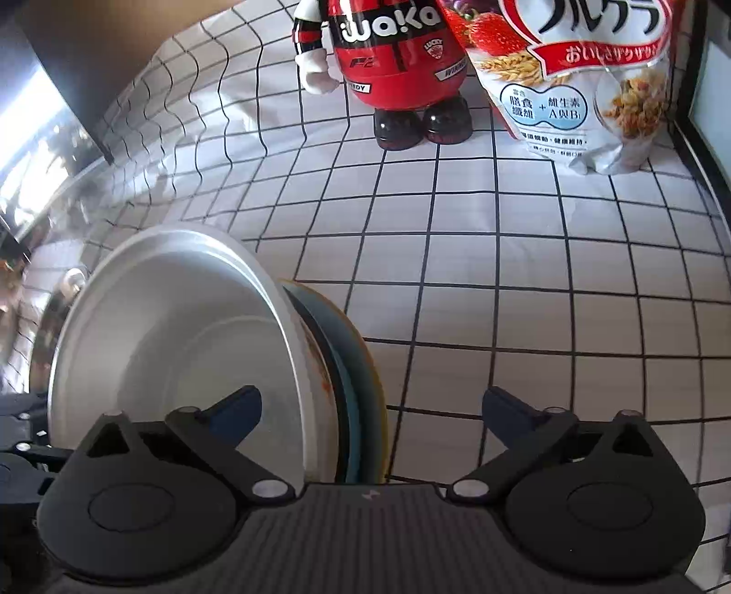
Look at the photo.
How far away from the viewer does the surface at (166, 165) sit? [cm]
33.8 centimeters
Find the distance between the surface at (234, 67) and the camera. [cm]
26.8 centimeters
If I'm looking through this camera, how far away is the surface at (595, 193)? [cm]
18.4 centimeters
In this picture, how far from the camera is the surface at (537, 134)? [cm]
17.7 centimeters
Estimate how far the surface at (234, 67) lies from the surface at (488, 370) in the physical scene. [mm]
363 millimeters
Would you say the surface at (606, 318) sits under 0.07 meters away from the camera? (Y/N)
N
